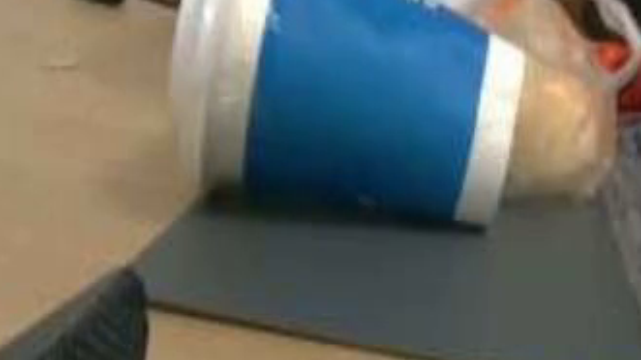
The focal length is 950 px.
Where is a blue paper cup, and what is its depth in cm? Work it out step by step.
Location: (332, 84)
Edges: (176, 29), (519, 90)
Size in pixels = sqrt((519 - 176)^2 + (90 - 29)^2) = 348 px
Physical size: about 12.3 cm
Distance from the camera = focal length * physical size / size in pixels = 950 * 12.3 / 348 = 33.6 cm
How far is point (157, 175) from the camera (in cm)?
37.9
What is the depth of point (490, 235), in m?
0.356
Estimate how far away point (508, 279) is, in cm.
32.5
